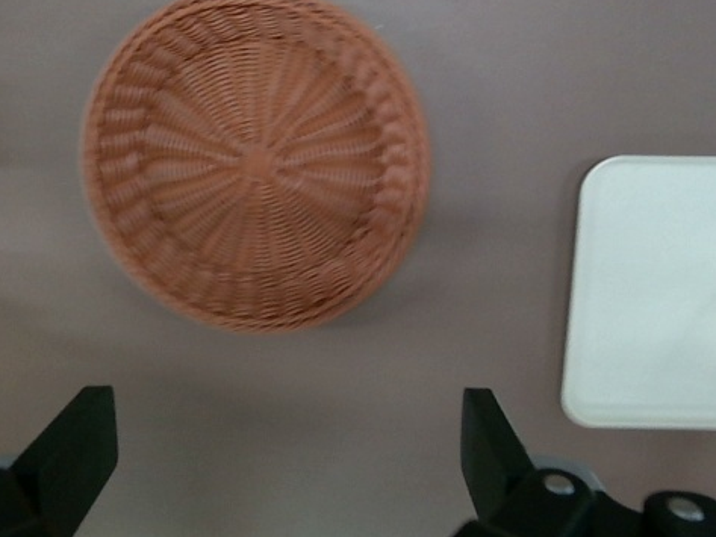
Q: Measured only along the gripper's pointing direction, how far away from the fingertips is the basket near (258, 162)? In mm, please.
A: approx. 379 mm
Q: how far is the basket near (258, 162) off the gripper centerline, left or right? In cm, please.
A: left 5.7 cm
